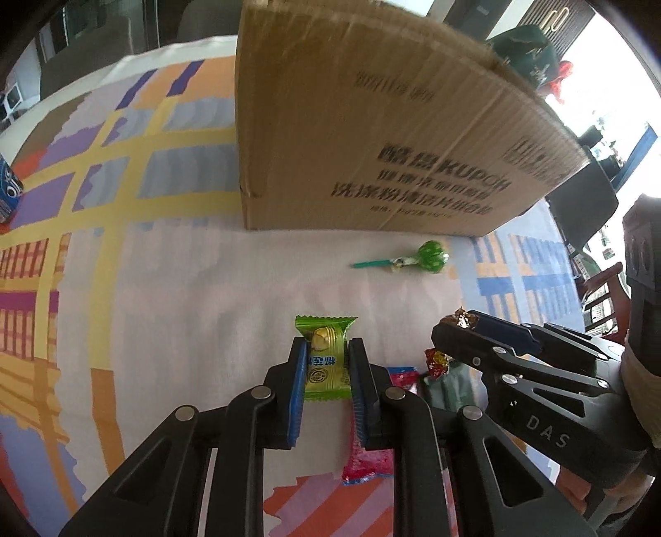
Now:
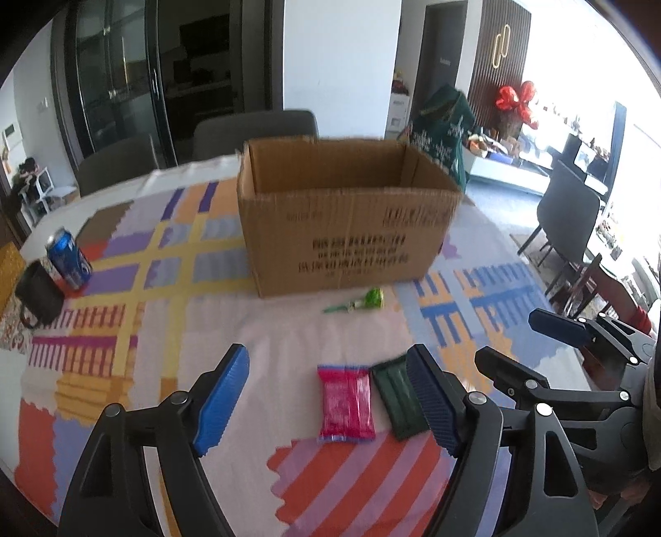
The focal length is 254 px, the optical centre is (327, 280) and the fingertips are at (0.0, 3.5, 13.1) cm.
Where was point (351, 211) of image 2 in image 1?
[480, 114]
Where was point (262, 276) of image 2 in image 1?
[260, 193]
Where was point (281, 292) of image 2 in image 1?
[286, 223]
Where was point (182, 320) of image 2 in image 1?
[116, 264]
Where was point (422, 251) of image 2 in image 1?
[509, 206]
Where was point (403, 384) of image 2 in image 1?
[457, 397]
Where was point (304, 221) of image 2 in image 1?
[391, 98]
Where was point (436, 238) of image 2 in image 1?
[536, 197]
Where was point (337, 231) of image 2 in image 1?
[436, 141]
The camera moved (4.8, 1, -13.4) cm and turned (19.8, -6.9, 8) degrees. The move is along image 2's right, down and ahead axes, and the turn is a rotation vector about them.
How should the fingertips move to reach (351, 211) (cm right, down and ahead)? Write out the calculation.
Same point in image 1: (480, 114)
Lens distortion: too large to triangulate
Depth by eye: about 23.0 cm
Right of the camera: about 2.3 cm
Down from the camera: about -6.4 cm
Offset = (right, down, depth) - fingertips = (2.3, -6.4, 23.0) - (0.0, 3.5, 13.1) = (2.3, -9.9, 9.9) cm
Between the fingers? no
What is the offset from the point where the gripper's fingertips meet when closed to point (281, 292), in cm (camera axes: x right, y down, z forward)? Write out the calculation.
Same point in image 1: (286, 223)
Lens distortion: small
With the camera's turn undone = (286, 223) rotated by (-19.8, 6.9, -8) degrees = (316, 316)
Disparity in x = 316 - 281 = 35 px
Pixels from centre = 316 - 327 = -11 px
Depth = (focal length * move right - pixels from centre * move ahead) / disparity = (254 * 4.8 - (-11) * (-13.4)) / 35 = (1219.2 - 147.4) / 35 = 1071.8 / 35 = 30.6 cm
Right of the camera = (x - centre x) * depth / focal length = (281 - 327) * 30.6 / 254 = -5.5 cm
Down from the camera = (y - centre y) * depth / focal length = (292 - 280) * 30.6 / 254 = 1.4 cm
Offset = (right, down, depth) - fingertips = (-5.5, 1.4, 30.6) - (0.0, 3.5, 13.1) = (-5.5, -2.1, 17.5) cm
Between the fingers? no
